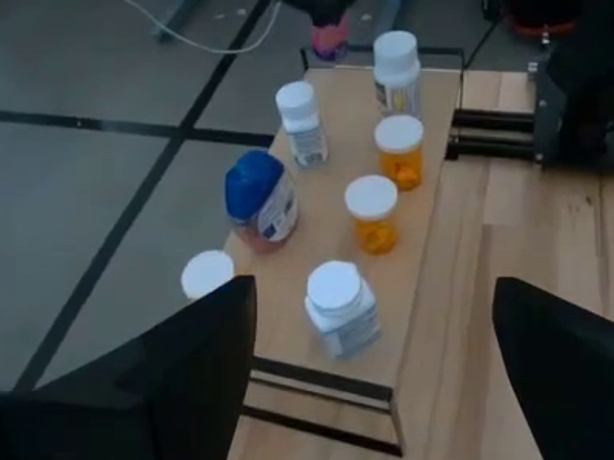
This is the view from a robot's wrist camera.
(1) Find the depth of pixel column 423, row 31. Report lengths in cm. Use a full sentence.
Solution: In camera coordinates, pixel column 423, row 31 has a depth of 225 cm.
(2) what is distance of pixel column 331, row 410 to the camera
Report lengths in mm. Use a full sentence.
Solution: The camera is separated from pixel column 331, row 410 by 536 mm.
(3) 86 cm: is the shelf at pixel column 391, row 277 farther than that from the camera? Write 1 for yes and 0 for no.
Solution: 0
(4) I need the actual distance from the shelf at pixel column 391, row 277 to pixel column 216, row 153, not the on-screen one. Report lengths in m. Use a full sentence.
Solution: Measured point to point, the shelf at pixel column 391, row 277 and pixel column 216, row 153 are 1.73 m apart.
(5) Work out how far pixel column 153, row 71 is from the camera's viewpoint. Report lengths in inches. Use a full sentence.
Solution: Pixel column 153, row 71 sits 99 in from the camera.
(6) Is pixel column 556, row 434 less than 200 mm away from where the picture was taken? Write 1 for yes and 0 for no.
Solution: 1
